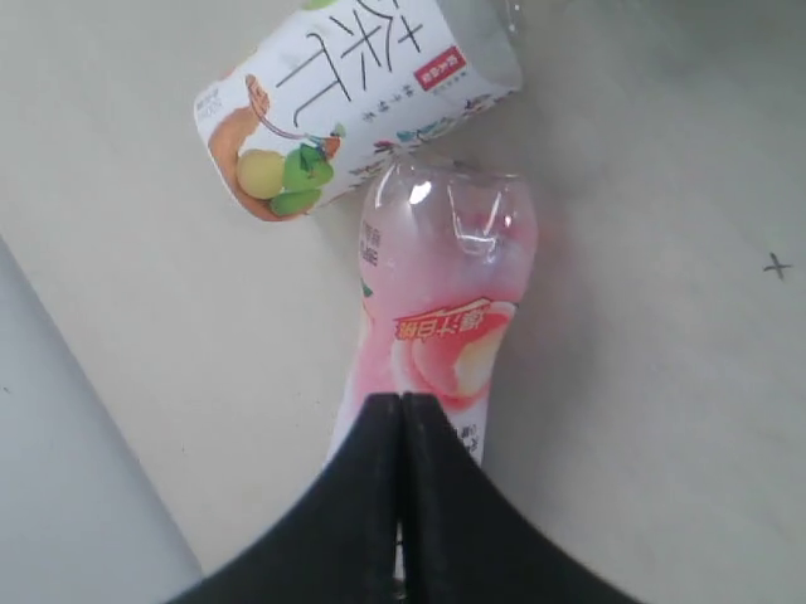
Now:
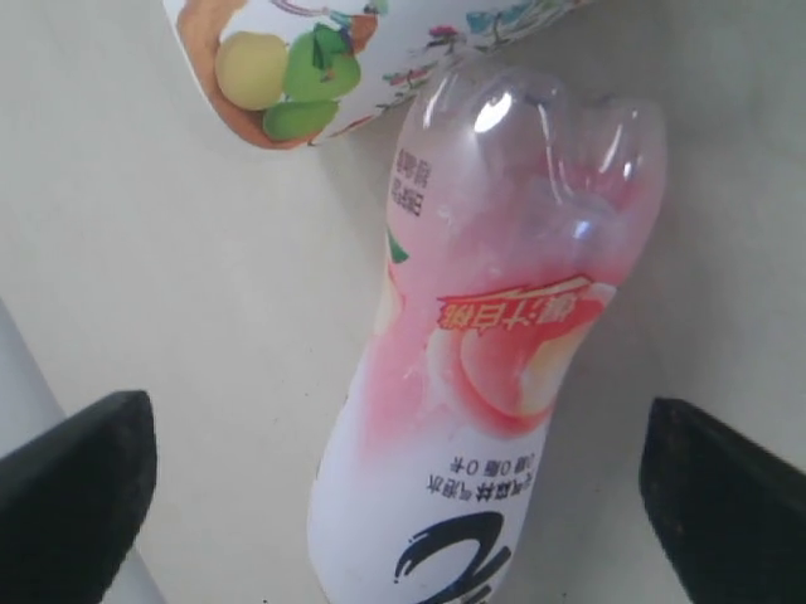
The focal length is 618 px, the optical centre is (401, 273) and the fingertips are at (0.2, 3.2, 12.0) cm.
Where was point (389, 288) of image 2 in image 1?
[364, 314]
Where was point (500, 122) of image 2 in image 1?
[426, 197]
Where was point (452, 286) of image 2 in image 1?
[401, 310]
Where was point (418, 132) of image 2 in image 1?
[373, 210]
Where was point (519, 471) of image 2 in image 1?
[465, 436]
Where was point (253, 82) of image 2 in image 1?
[262, 181]
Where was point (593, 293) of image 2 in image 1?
[495, 309]
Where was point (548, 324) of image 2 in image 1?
[467, 331]
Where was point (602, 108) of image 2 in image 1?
[487, 185]
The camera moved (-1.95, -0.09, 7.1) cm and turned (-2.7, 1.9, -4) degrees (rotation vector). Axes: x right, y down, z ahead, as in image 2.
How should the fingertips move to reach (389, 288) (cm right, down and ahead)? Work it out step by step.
In image 1: (364, 314)
Lens distortion: small
Without the rotation = (364, 314) rotated by (2.7, -1.9, 4) degrees = (342, 282)
Parallax in x = 342 - 389 = -47 px
Pixels from centre = 342 - 401 = -59 px
Depth = (focal length * move right - pixels from centre * move ahead) / parallax = (618 * (-1.95) - (-59) * 7.1) / (-47) = (-1205.1 - (-418.9)) / (-47) = -786.2 / (-47) = 16.7 cm
Right of the camera = (x - centre x) * depth / focal length = (389 - 401) * 16.7 / 618 = -0.3 cm
Down from the camera = (y - centre y) * depth / focal length = (288 - 273) * 16.7 / 618 = 0.4 cm
From the fingertips = (right, down, depth) - fingertips = (-0.3, 0.4, 16.7) - (0.2, 3.2, 12.0) = (-0.5, -2.8, 4.7) cm
Between the fingers? no
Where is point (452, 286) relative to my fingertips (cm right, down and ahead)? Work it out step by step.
In image 1: (401, 310)
Lens distortion: small
Without the rotation = (401, 310) rotated by (2.7, -1.9, 4) degrees = (379, 280)
Parallax in x = 379 - 452 = -73 px
Pixels from centre = 379 - 401 = -22 px
Depth = (focal length * move right - pixels from centre * move ahead) / parallax = (618 * (-1.95) - (-22) * 7.1) / (-73) = (-1205.1 - (-156.2)) / (-73) = -1048.9 / (-73) = 14.4 cm
Right of the camera = (x - centre x) * depth / focal length = (452 - 401) * 14.4 / 618 = 1.2 cm
Down from the camera = (y - centre y) * depth / focal length = (286 - 273) * 14.4 / 618 = 0.3 cm
From the fingertips = (right, down, depth) - fingertips = (1.2, 0.3, 14.4) - (0.2, 3.2, 12.0) = (1.0, -2.9, 2.4) cm
Between the fingers? no
